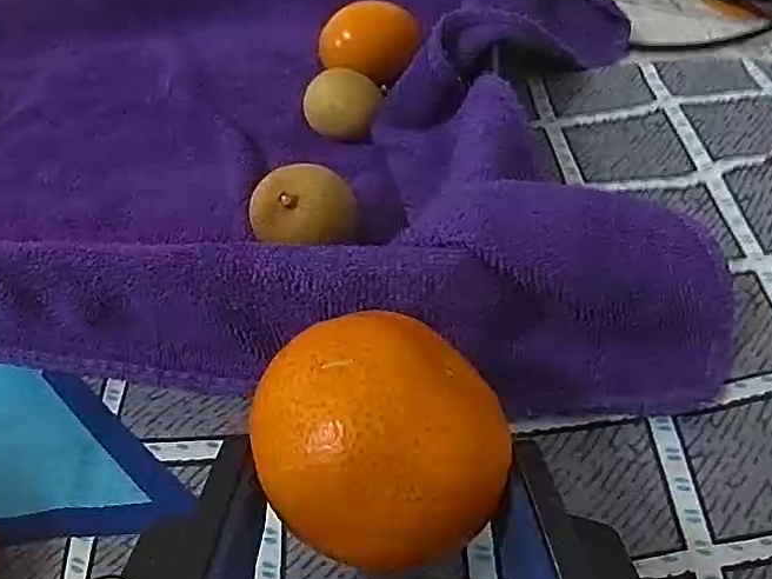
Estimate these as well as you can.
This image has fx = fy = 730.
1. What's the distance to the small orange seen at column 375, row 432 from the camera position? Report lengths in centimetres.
About 9.7 centimetres.
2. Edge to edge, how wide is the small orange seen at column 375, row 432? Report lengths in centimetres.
About 4.0 centimetres.
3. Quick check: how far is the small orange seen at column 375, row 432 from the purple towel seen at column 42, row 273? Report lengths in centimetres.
About 9.9 centimetres.
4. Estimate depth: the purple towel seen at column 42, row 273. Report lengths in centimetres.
About 15.5 centimetres.
